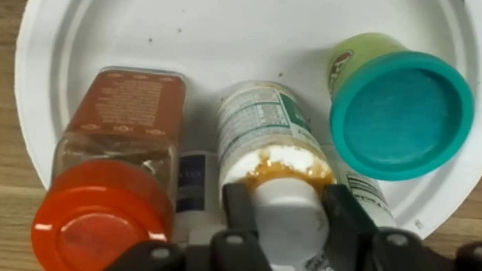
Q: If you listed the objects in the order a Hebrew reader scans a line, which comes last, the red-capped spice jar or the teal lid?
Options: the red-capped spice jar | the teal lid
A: the red-capped spice jar
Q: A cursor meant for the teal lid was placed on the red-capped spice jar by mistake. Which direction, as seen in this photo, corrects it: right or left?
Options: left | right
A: right
